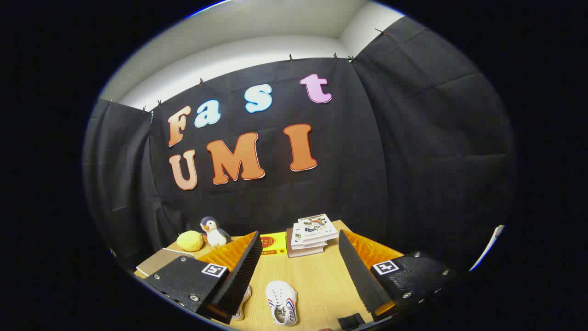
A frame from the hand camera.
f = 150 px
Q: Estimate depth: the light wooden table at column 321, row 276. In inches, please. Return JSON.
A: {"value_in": 14.7}
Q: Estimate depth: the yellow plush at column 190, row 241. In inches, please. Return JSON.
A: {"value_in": 21.8}
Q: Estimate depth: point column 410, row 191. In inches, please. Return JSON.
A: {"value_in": 29.6}
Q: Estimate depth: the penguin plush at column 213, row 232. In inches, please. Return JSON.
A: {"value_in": 24.6}
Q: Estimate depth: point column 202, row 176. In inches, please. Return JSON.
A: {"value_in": 34.0}
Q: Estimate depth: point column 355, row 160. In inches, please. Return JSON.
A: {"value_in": 35.4}
